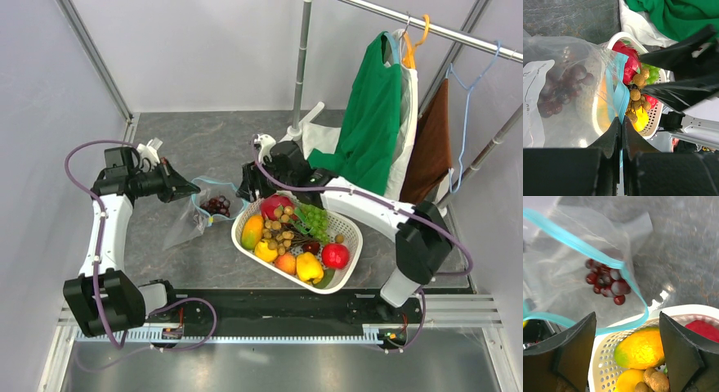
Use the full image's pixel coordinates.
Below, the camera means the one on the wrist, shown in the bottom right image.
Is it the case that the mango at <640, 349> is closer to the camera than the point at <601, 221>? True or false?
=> True
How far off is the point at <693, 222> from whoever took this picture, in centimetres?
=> Approximately 29 centimetres
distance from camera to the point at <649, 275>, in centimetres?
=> Approximately 32 centimetres
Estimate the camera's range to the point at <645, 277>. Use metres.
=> Approximately 0.32 metres
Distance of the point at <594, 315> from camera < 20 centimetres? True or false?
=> True
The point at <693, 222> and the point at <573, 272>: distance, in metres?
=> Approximately 0.30 metres
